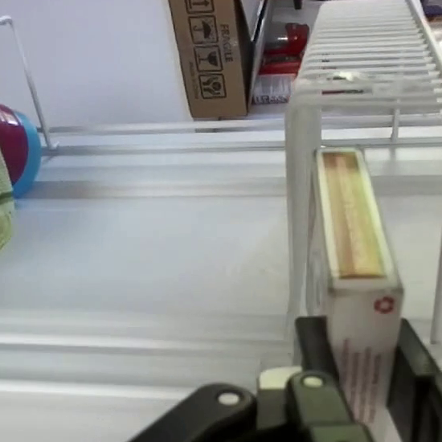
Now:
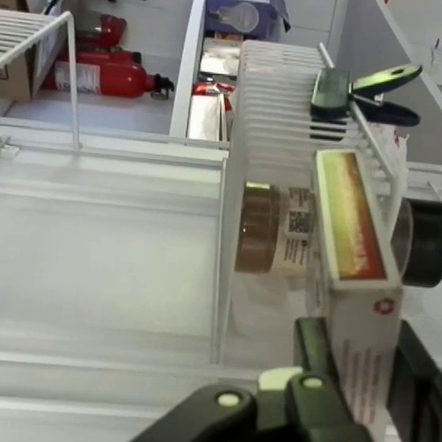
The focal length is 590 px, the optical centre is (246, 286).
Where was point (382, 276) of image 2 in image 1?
moved
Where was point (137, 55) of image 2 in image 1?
hidden
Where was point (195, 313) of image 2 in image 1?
out of view
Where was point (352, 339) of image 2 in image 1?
moved
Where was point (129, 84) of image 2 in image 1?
hidden
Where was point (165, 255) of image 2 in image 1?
out of view
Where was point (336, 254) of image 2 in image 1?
moved
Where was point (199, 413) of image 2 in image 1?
on the gripper
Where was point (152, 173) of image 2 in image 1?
out of view
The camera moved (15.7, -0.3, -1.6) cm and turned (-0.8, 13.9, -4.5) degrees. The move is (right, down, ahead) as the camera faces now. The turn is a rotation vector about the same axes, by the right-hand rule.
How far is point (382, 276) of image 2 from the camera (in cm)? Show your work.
Match in image 1: it moved, so can't triangulate
Depth by eye ≈ 14.9 cm
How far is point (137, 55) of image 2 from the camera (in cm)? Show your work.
Match in image 1: hidden, so can't triangulate
Depth by eye ≈ 149.9 cm
